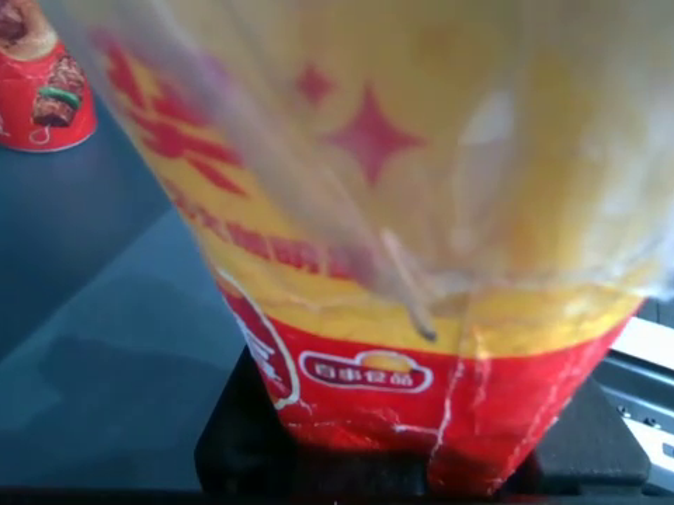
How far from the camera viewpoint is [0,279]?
0.249 meters

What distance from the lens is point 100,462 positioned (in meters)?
0.204

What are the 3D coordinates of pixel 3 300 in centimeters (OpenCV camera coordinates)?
(-17.2, 2.5, 24.3)

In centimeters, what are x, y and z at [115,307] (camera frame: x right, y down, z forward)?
(-12.0, 3.0, 25.4)

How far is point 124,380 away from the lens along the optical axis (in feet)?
0.753

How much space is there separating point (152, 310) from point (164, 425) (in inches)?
2.58

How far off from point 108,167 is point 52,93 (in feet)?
0.175

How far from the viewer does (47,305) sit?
9.68 inches

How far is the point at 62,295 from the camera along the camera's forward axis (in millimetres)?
251

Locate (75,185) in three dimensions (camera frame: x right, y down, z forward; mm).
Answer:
(-167, -43, 301)

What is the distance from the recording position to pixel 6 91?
28.4cm

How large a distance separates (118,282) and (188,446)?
10.3cm

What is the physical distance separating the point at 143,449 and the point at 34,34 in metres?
0.235

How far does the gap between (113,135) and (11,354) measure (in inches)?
6.88

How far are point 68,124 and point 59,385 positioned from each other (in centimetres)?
17.9

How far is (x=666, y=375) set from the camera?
1.179 feet

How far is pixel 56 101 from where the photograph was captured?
0.297 meters

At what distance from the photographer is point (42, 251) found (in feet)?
0.871
